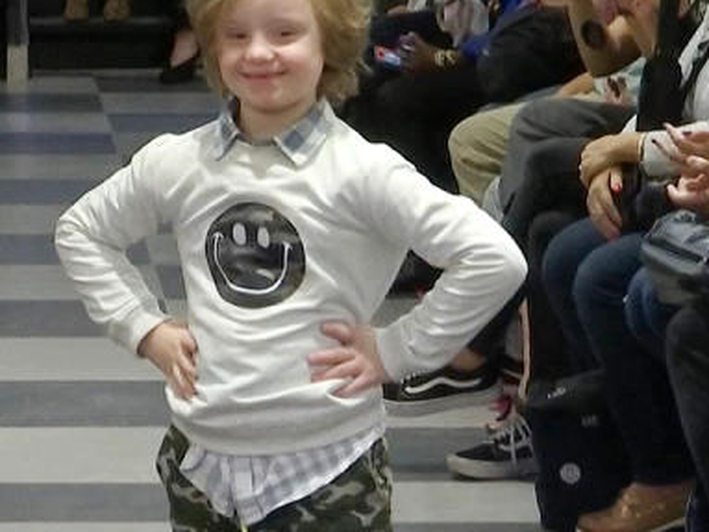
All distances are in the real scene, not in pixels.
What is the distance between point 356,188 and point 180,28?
28.2ft

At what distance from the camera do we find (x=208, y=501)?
10.2 feet

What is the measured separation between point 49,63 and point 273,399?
9.19 meters

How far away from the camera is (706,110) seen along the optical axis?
5.05 meters

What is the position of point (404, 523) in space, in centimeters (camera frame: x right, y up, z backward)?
(10, -50, -521)

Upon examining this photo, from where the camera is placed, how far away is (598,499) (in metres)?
5.15

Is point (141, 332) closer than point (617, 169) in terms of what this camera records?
Yes

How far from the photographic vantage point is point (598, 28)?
6.00 metres

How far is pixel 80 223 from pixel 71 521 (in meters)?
2.02

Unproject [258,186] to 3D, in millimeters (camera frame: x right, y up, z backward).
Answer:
(-110, 91, -3084)

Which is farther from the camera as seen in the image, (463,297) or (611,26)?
(611,26)

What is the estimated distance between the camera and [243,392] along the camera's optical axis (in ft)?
10.0

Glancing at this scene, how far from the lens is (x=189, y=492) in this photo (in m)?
3.11

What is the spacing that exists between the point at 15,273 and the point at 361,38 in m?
4.43

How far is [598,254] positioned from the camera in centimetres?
508

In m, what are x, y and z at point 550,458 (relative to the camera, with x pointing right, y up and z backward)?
(0.37, -0.37, -5.13)

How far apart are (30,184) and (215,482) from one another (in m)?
5.89

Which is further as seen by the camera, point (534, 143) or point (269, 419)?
point (534, 143)

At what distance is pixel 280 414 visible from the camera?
305 cm

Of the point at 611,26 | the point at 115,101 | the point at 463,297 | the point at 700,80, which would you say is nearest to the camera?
the point at 463,297

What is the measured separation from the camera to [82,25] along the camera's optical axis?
475 inches

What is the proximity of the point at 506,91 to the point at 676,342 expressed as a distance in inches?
85.3

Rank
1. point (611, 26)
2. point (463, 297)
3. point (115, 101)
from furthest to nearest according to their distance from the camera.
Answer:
point (115, 101)
point (611, 26)
point (463, 297)
